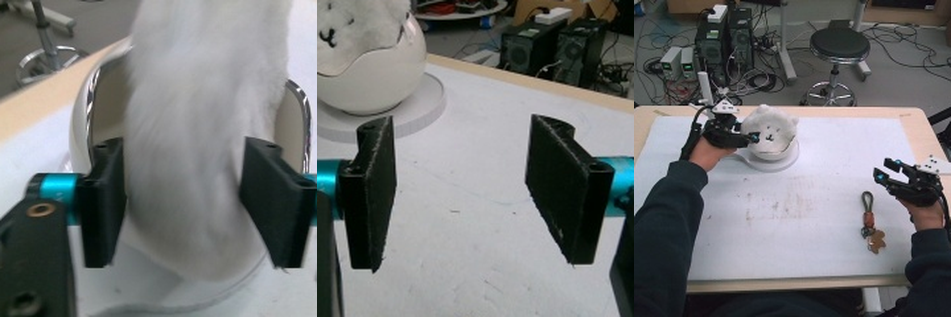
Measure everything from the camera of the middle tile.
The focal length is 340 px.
Q1. How far does the spot at pixel <388, 252> lie from the point of view of this shot (m)?
A1. 0.226 metres.

Q2. quick check: the cup at <373, 77> or the spot at pixel <445, 288> closer to cam?
A2. The spot at pixel <445, 288>.

Q3. Order the spot at pixel <357, 109> and the spot at pixel <522, 194> by distance to the camera: which is closest?
A3. The spot at pixel <522, 194>.

Q4. Say how far the spot at pixel <388, 252> is from the cup at <373, 77>. (Unit: m)
A4. 0.167 metres.

Q5. Distance of the spot at pixel <406, 80> from the lens (m)?
A5. 0.334 metres.

Q6. Is the spot at pixel <383, 102> or is the spot at pixel <562, 259> the farther one from the camera?
A6. The spot at pixel <383, 102>.

Q7. What is the distance between the spot at pixel <383, 102> and the spot at pixel <357, 109>, measured point to point (m)?
A7. 0.029 metres.

